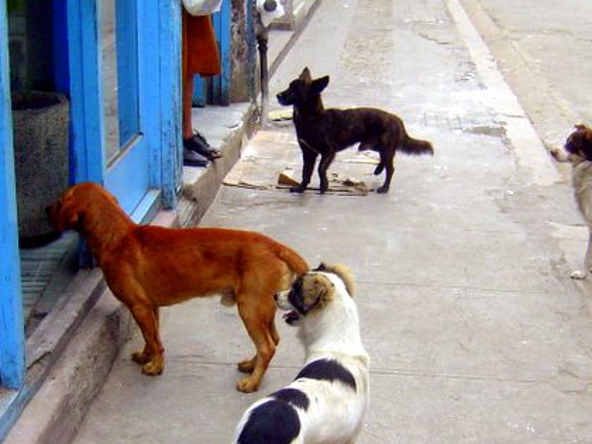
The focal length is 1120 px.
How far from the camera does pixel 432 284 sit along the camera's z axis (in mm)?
5955

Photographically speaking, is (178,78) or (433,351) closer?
(433,351)

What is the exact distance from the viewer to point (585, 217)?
6.09m

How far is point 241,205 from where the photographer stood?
7.31m

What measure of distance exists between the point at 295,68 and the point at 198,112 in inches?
148

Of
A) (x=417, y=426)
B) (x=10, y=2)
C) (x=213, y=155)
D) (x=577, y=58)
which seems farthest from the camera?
(x=577, y=58)

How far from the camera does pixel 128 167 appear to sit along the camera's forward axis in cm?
574

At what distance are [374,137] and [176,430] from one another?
3697 mm

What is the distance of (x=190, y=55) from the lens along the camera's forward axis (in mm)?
7416

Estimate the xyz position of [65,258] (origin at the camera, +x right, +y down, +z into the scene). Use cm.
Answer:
(-109, 17, 533)

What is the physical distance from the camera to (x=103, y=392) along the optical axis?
454 cm

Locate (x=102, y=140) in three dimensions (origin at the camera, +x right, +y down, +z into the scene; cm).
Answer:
(-89, -37, 515)

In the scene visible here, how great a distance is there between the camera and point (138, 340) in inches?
201

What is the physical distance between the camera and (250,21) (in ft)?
30.7

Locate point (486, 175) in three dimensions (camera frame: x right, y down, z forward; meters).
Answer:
(1.41, -0.34, 8.23)

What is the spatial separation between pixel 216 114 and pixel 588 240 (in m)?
3.29

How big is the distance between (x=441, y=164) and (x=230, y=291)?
4311 mm

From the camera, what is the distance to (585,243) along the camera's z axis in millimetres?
6730

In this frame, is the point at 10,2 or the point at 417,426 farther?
the point at 10,2

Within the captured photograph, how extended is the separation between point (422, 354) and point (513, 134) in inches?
195

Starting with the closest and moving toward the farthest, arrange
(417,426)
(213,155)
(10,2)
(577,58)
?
(417,426)
(10,2)
(213,155)
(577,58)

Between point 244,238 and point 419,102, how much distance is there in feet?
22.0

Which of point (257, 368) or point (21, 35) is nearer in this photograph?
point (257, 368)
